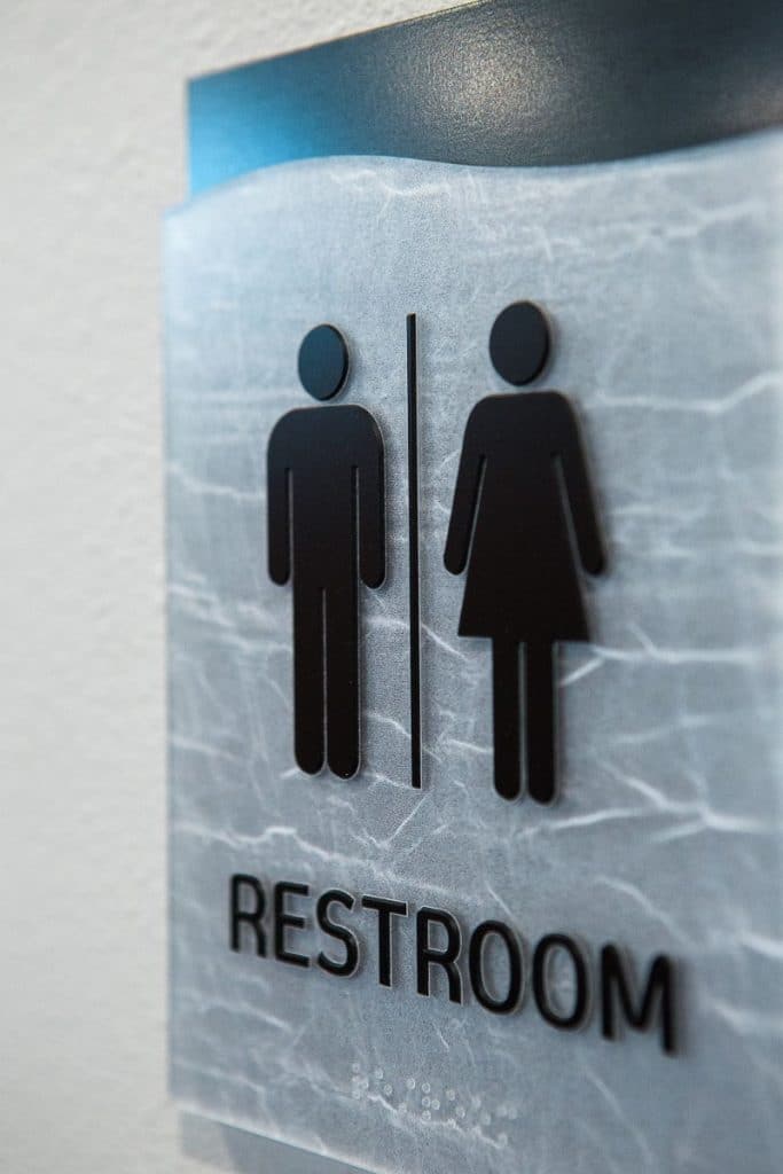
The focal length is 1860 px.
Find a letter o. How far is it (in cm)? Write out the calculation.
Position in the image: (479, 968)
Endpoints: (490, 922), (501, 1015)
Size in pixels = √((501 − 490)² + (1015 − 922)²) = 94 px
True size ≈ 1.6 cm
Depth = focal length × true size ÷ size in pixels = 1860 × 1.6 ÷ 94 = 31.7 cm
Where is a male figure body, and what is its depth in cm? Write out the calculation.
Position in the image: (328, 548)
Endpoints: (325, 327), (335, 774)
Size in pixels = √((335 − 325)² + (774 − 327)²) = 447 px
True size ≈ 8.2 cm
Depth = focal length × true size ÷ size in pixels = 1860 × 8.2 ÷ 447 = 34.1 cm
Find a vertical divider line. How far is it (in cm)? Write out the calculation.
Position in the image: (413, 556)
Endpoints: (409, 313), (417, 785)
Size in pixels = √((417 − 409)² + (785 − 313)²) = 472 px
True size ≈ 8.4 cm
Depth = focal length × true size ÷ size in pixels = 1860 × 8.4 ÷ 472 = 33.1 cm
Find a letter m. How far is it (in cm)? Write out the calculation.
Position in the image: (634, 1007)
Endpoints: (601, 949), (675, 1049)
Size in pixels = √((675 − 601)² + (1049 − 949)²) = 124 px
True size ≈ 2.0 cm
Depth = focal length × true size ÷ size in pixels = 1860 × 2.0 ÷ 124 = 30.0 cm
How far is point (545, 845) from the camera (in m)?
0.315
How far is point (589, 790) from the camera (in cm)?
30.9
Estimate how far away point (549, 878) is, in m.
0.314
